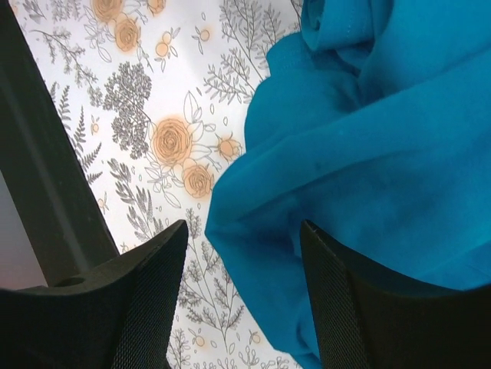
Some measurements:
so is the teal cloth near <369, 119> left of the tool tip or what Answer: Nope.
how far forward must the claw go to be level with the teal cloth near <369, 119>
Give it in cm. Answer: Along the gripper's pointing direction, the teal cloth near <369, 119> lies ahead of the fingertips by 1.1 centimeters.
